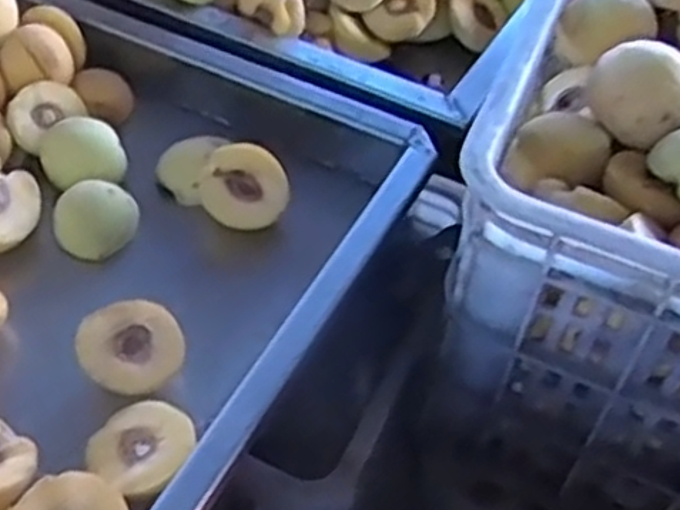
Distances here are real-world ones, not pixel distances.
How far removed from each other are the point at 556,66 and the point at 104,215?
346mm

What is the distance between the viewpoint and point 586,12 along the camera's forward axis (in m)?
0.655

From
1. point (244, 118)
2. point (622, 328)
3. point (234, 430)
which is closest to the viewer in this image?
point (234, 430)

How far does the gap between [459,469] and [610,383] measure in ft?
0.546

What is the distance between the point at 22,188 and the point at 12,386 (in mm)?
138

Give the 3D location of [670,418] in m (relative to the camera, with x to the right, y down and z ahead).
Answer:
(0.192, 0.094, 0.587)

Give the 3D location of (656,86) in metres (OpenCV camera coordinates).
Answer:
(0.193, -0.105, 0.598)

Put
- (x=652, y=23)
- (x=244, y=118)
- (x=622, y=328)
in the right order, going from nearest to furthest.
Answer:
(x=622, y=328)
(x=652, y=23)
(x=244, y=118)

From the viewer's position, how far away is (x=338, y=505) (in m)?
0.738

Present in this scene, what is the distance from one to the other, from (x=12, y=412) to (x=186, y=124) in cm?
27.2

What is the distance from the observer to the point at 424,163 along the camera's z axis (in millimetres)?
666

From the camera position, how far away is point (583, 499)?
2.286 ft

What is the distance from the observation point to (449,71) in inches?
32.81

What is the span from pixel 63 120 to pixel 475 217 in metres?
0.327

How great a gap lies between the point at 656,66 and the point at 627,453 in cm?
24.6

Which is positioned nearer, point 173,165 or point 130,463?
point 130,463

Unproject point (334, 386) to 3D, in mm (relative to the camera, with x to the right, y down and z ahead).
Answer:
(-5, 98, 723)

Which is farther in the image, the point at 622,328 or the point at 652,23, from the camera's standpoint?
the point at 652,23

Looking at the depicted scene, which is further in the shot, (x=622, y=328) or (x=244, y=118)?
(x=244, y=118)

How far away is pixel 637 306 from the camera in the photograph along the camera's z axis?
21.23 inches

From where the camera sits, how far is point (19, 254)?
2.172ft

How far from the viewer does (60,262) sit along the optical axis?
0.664 metres

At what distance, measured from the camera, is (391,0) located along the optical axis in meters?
0.808
